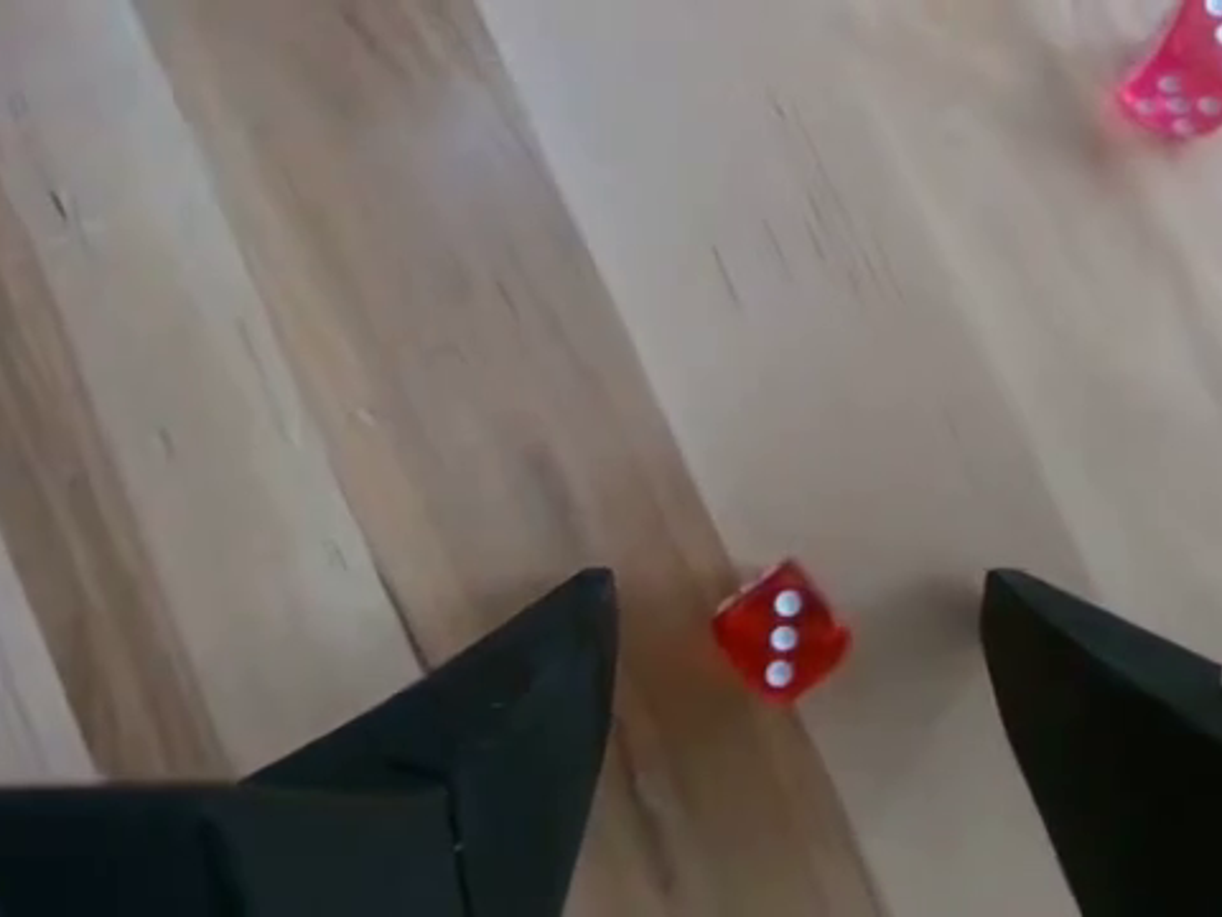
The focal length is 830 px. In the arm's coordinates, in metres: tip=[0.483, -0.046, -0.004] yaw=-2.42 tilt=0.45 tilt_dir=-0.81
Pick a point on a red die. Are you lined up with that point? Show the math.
Red die: pixel (780, 632)
Spot straight below the gripper: (816, 599)
Gap right in the picture ≈ -0.005 m
Gap up in the picture ≈ -0.003 m
Picture right, in the arm's axes = (cos(yaw), sin(yaw)) = (cos(-2.42), sin(-2.42)) = (-0.751, -0.661)
Picture up, in the arm's axes = (-sin(yaw), cos(yaw)) = (0.661, -0.751)
Move = gap right · picture right + gap up · picture up = -0.005 · (-0.751, -0.661) + (-0.003) · (0.661, -0.751) = (0.002, 0.006) m
New position = tip + move = (0.483, -0.046) + (0.002, 0.006) = (0.485, -0.040) m
Distance to move = √(0.002² + 0.006²) = 0.006 m
Lined up (within 0.02 m)? 0.006 < 0.02, so yes
